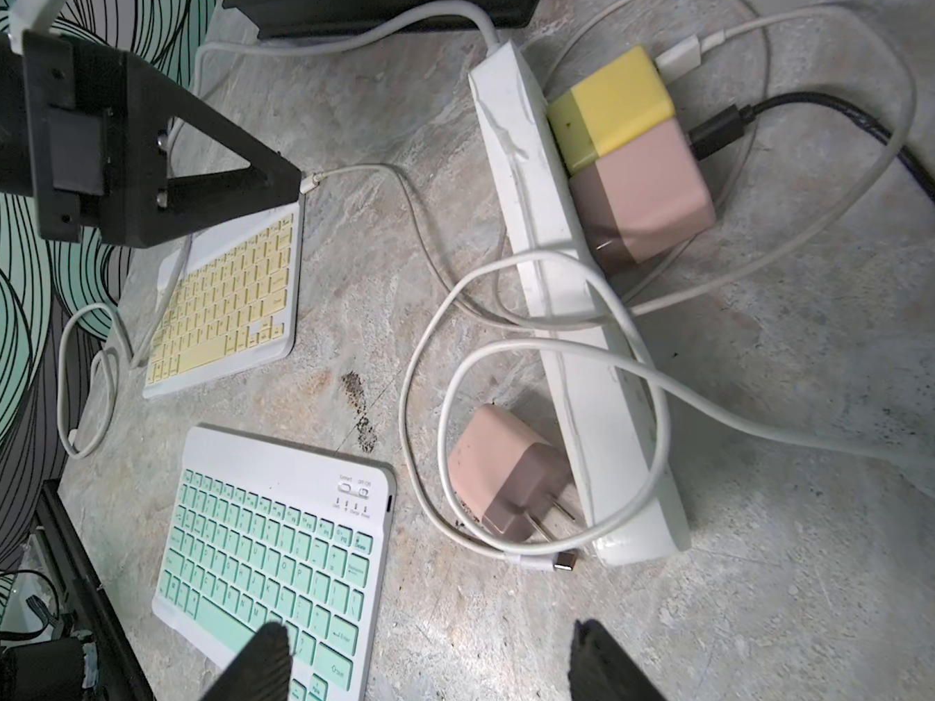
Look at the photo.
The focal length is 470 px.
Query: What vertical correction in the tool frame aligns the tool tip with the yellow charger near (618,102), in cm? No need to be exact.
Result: The gripper should go 10 centimeters up.
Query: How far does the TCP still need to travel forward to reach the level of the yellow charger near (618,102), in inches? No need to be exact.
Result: Roughly 6 inches ahead of the tips.
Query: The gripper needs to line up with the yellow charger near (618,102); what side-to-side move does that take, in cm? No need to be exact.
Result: Looks like 8 centimeters right.
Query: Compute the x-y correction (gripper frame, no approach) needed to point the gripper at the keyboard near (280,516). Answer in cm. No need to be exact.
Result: To center the keyboard near (280,516) on the tool axis, the gripper moves 10 centimeters left and 13 centimeters down.
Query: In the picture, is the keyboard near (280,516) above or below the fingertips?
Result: The keyboard near (280,516) appears above the fingertips in the picture.
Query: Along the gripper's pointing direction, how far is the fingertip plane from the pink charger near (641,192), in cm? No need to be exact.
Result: 13 centimeters along the approach axis.
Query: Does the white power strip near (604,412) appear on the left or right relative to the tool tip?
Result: Right, no doubt.
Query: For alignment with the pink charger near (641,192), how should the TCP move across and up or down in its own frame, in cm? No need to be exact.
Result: It's 9 centimeters right and 7 centimeters up in the gripper's frame.
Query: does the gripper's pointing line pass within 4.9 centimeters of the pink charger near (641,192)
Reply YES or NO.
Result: NO
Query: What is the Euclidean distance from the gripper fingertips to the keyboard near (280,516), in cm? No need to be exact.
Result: About 25 centimeters.
